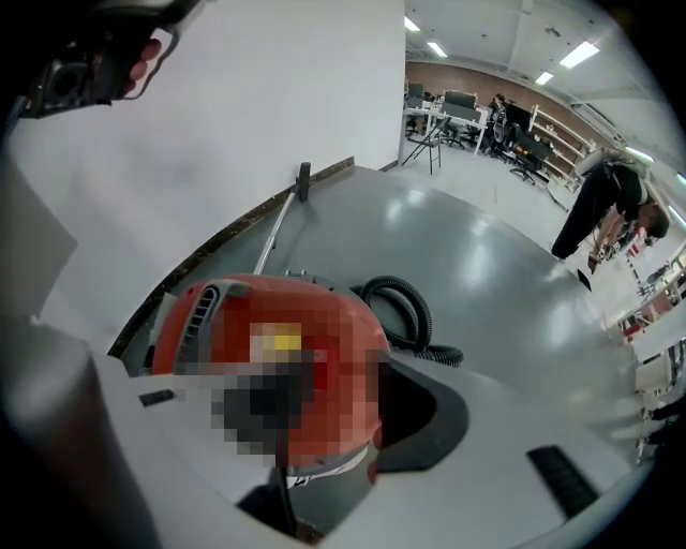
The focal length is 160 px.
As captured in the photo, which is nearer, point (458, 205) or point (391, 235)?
point (391, 235)

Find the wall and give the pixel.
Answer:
(215,130)

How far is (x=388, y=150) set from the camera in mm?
1699

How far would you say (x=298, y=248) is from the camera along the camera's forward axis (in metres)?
0.79

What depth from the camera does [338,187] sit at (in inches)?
44.28

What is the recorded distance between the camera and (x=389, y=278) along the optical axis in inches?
17.75

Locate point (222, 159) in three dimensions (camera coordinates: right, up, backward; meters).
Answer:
(-0.611, 0.575, -0.611)

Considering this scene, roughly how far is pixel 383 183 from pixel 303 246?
0.81 metres

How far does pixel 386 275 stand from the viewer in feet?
2.19

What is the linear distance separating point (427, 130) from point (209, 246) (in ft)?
14.88

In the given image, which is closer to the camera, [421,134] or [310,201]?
[310,201]

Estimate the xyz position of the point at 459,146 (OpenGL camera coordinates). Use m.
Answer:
(3.051, 3.304, -3.059)

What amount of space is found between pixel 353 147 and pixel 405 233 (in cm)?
106.7

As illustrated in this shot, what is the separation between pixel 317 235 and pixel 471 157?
419.1cm

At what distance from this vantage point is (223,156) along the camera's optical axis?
60.7cm

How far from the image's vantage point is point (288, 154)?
889mm

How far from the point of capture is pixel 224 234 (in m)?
0.83

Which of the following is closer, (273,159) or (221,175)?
(221,175)
